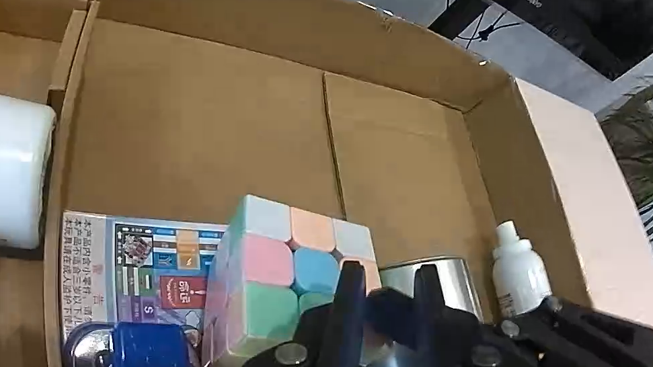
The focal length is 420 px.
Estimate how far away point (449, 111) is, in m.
0.429
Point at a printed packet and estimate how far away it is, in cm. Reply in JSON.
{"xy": [130, 265], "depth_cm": 14.8}
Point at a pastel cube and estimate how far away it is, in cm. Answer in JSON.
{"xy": [278, 271], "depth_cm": 12.8}
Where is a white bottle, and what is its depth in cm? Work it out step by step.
Location: (517, 271)
Opposite edges: (492, 274), (542, 260)
Span in pixels = √((542 − 492)² + (274 − 260)²) = 52 px
Physical span ≈ 4.2 cm
Depth = focal length × physical span / span in pixels = 420 × 4.2 / 52 = 33.9 cm
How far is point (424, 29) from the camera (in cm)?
33.4
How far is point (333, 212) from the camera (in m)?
0.279
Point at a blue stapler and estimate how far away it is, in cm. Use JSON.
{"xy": [137, 362], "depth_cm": 9.7}
